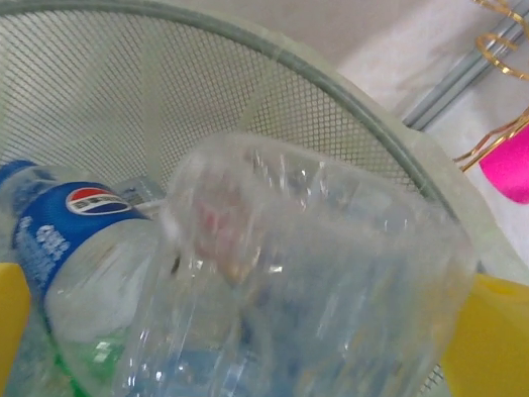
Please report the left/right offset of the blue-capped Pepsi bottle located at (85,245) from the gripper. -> left by 2.0in
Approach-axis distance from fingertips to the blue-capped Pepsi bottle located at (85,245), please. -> approx. 1.5in
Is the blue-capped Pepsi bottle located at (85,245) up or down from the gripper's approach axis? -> down
